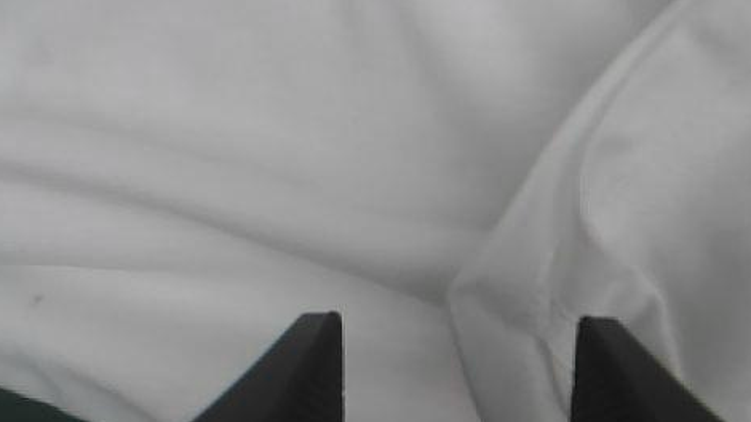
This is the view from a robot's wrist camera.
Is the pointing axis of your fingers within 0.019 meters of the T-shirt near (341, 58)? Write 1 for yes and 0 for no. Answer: 0
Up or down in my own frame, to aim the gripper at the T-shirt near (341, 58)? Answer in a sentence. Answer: To aim directly at the T-shirt near (341, 58), the end effector must shift, in its own frame, up.
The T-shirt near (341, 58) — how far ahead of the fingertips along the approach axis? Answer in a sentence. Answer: The remaining forward travel before the fingers are even with the T-shirt near (341, 58) is 1.8 inches.
